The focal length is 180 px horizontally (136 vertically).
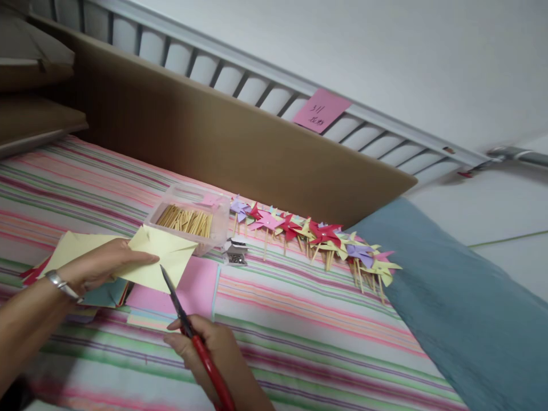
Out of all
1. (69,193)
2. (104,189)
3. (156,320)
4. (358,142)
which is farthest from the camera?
(358,142)

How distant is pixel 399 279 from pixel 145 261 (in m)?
0.832

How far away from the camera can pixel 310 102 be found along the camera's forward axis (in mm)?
733

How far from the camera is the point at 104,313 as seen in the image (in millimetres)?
201

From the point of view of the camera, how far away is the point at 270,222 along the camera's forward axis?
620 mm

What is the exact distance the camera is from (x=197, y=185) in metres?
0.628

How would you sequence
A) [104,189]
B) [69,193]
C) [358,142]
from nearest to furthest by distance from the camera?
[69,193] < [104,189] < [358,142]

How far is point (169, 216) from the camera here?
0.399m

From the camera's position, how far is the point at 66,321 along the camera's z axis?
0.547 feet

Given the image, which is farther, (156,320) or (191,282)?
(191,282)

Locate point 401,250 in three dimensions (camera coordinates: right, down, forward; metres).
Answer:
(0.416, 0.213, 0.860)

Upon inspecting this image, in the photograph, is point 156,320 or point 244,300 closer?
point 156,320

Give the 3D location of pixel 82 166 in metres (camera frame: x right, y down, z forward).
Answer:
(-0.547, -0.159, 0.369)

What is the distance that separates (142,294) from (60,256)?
0.510ft

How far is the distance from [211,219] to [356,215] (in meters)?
0.734

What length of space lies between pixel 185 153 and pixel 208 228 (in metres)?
0.487

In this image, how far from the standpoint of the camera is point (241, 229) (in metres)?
0.567

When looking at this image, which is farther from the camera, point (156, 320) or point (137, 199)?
point (137, 199)

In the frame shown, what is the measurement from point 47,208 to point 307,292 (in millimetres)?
675

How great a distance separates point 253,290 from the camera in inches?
16.38

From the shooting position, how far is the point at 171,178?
0.576m

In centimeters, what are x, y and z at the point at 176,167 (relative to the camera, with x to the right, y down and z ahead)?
(-42.0, -23.2, 71.3)

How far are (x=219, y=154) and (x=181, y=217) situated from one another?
429 mm
